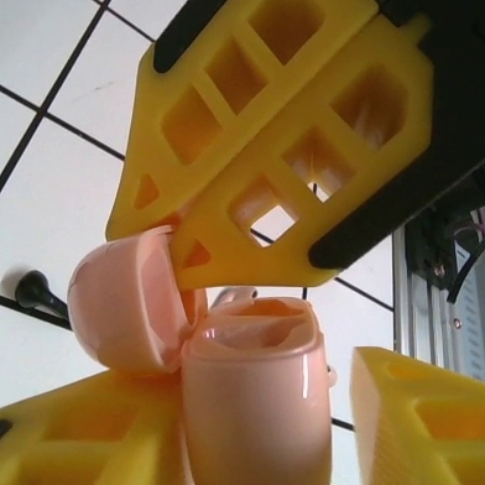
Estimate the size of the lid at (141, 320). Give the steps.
Physical size ≈ 2.0 cm
Opposite edges: (117, 241), (158, 373)
Size in pixels = √((158 - 117)² + (373 - 241)²) = 138 px
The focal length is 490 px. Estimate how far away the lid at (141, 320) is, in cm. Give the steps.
Depth = focal length · physical size / size in pixels = 490 · 2.0 / 138 = 7.1 cm
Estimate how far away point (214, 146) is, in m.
0.08
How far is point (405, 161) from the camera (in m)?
0.07
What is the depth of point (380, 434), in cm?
7.0
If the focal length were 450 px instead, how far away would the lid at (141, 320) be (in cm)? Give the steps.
Depth = focal length · physical size / size in pixels = 450 · 2.0 / 138 = 6.5 cm
